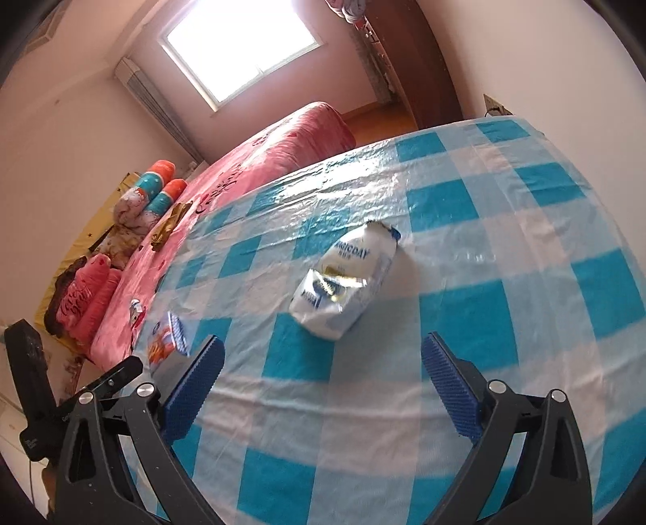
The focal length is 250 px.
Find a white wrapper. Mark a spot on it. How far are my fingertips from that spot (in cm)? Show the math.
Where the fingertips would meet: pixel (327, 336), depth ≈ 12.9 cm
White wrapper: pixel (335, 292), depth ≈ 16.4 cm
Ahead = object depth - fingertip depth = 16.4 - 12.9 = 3.5 cm
Right of the fingertips ≈ 0.5 cm
Down from the fingertips ≈ -2.0 cm
Straight-line distance = √(ahead² + right² + down²) = √(3.5² + 0.5² + (-2.0)²) = 4.1 cm
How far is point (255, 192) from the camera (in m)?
0.391
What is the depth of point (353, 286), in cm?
16.0
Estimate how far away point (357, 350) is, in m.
0.150
